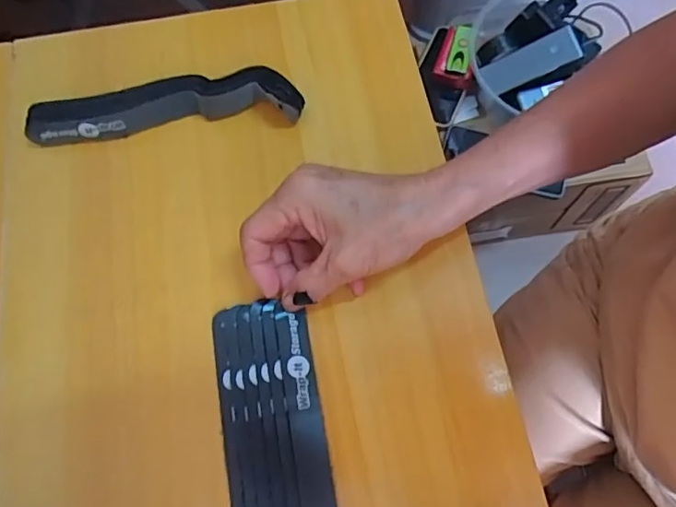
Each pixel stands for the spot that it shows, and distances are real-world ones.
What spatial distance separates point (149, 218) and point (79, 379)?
109 mm

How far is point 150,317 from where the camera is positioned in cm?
32.8

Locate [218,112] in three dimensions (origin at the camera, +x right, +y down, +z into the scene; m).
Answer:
(-0.084, -0.098, 0.376)

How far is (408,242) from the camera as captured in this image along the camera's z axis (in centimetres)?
28.8

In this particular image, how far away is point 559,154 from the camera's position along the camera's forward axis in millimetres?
311

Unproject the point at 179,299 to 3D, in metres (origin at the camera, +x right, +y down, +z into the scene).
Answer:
(-0.098, 0.028, 0.332)

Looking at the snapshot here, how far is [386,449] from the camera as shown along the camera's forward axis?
0.302 meters

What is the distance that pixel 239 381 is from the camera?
1.030 ft

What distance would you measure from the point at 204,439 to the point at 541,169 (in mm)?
247

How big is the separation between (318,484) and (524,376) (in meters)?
0.174

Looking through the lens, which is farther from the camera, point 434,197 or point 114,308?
point 114,308

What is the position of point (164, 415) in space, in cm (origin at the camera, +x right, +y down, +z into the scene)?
(-10.0, 9.3, 30.9)

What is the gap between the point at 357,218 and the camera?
28.2cm

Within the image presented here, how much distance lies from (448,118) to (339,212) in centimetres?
53.2

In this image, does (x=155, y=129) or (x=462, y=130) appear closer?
(x=155, y=129)

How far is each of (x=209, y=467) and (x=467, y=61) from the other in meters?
0.628

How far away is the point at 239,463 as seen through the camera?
29.9cm

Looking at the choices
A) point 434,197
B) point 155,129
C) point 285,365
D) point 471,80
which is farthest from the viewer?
point 471,80

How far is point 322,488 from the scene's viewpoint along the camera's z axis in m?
0.294

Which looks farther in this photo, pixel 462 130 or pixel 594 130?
pixel 462 130

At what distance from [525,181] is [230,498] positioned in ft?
0.793

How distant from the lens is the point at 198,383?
315 millimetres

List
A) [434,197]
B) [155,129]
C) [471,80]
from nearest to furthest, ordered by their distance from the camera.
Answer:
[434,197]
[155,129]
[471,80]
